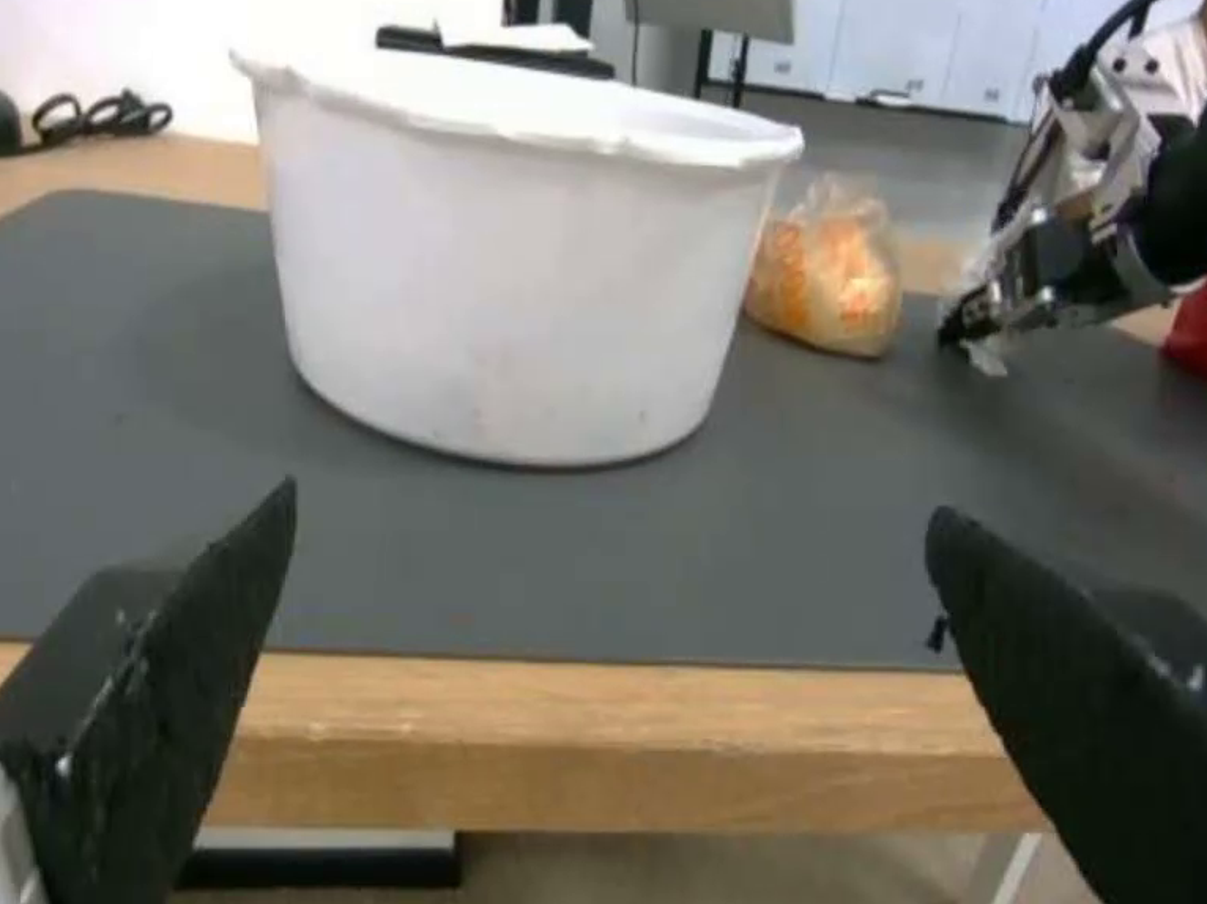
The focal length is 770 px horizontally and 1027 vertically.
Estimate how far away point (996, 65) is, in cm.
273.5
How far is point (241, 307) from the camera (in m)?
0.381
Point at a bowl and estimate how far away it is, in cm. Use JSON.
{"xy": [503, 265], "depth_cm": 25.0}
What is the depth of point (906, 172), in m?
3.007
